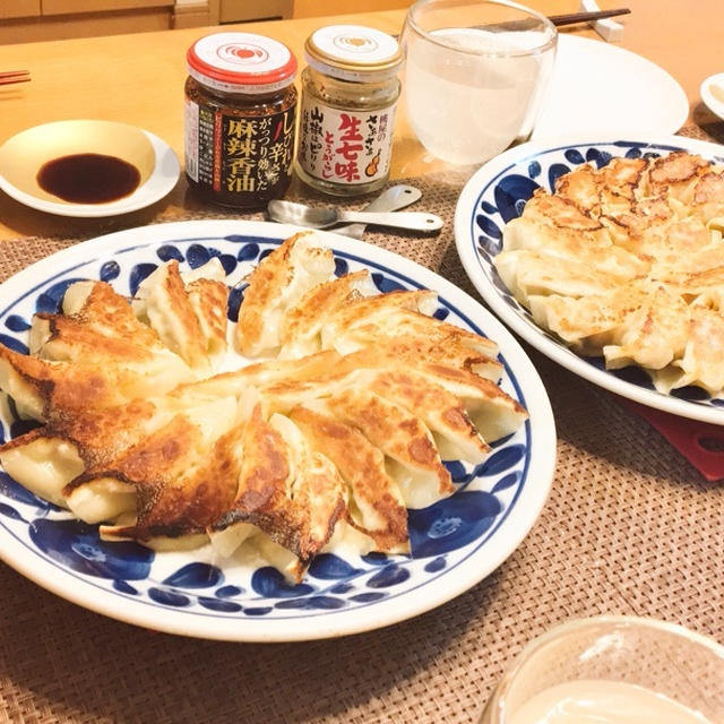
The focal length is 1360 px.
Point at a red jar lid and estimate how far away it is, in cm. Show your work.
Position in the image: (241, 62)
Opposite edges: (186, 58), (295, 68)
Span in pixels = √((295 − 186)² + (68 − 58)²) = 109 px
True span ≈ 5.9 cm
Depth = focal length × true span ÷ span in pixels = 1360 × 5.9 ÷ 109 = 73.6 cm
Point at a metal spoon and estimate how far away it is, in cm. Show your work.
Position in the image: (351, 216)
Opposite edges: (267, 209), (441, 223)
Span in pixels = √((441 − 267)² + (223 − 209)²) = 175 px
True span ≈ 9.9 cm
Depth = focal length × true span ÷ span in pixels = 1360 × 9.9 ÷ 175 = 76.9 cm
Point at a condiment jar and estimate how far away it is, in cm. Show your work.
Position in the image: (240, 119)
Opposite edges: (240, 33), (240, 205)
Span in pixels = 205 − 33 = 172 px
True span ≈ 9.3 cm
Depth = focal length × true span ÷ span in pixels = 1360 × 9.3 ÷ 172 = 73.5 cm
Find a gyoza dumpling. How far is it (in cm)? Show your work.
Position in the image: (395, 327)
Opposite edges: (325, 325), (497, 345)
Span in pixels = √((497 − 325)² + (345 − 325)²) = 173 px
True span ≈ 8.1 cm
Depth = focal length × true span ÷ span in pixels = 1360 × 8.1 ÷ 173 = 63.7 cm
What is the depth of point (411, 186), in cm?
82.5
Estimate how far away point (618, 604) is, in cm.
60.0
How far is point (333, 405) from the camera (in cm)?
59.3
